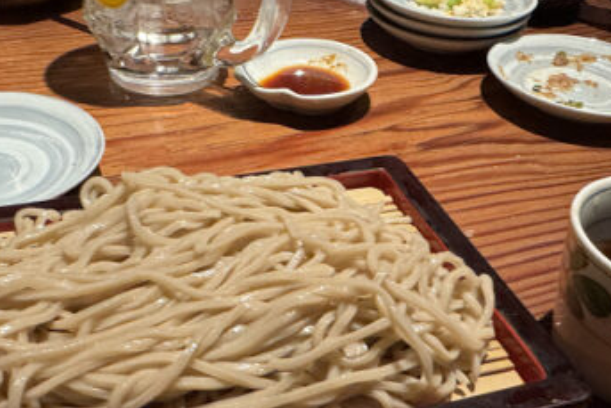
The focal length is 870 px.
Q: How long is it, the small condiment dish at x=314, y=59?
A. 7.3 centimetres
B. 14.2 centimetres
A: A. 7.3 centimetres
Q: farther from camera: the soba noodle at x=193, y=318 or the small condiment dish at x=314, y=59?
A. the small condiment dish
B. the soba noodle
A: A. the small condiment dish
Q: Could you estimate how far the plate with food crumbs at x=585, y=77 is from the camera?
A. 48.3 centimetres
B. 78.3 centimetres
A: A. 48.3 centimetres
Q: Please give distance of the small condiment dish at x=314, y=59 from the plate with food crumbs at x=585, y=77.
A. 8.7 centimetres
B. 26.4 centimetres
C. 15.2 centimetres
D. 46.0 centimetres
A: C. 15.2 centimetres
